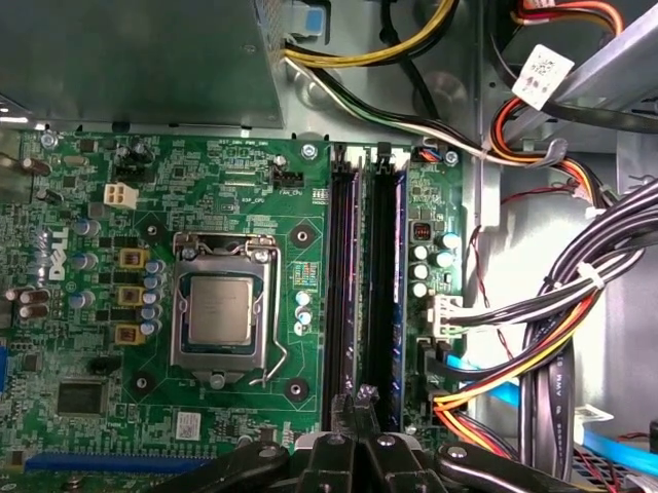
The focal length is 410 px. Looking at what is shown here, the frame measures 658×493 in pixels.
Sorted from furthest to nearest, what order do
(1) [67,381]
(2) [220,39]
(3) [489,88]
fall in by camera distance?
(3) [489,88], (1) [67,381], (2) [220,39]

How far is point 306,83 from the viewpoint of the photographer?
218mm

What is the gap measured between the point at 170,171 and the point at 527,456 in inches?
7.92

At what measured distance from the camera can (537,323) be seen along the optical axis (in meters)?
0.161

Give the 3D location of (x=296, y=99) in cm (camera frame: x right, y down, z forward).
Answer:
(-1.7, -8.3, 22.0)

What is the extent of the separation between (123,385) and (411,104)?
206mm

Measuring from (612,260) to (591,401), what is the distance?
0.359 ft

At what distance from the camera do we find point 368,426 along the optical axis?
0.116m

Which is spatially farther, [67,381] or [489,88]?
[489,88]

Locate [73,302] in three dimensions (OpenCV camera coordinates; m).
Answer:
(-0.120, 0.024, 0.191)

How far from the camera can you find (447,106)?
22.0cm

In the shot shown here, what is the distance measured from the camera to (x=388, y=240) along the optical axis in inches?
7.75

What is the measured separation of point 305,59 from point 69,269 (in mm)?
155

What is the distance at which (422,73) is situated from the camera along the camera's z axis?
0.222 metres

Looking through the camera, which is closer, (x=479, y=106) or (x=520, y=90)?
(x=520, y=90)

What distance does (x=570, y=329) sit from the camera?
150 millimetres

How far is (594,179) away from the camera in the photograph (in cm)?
17.7
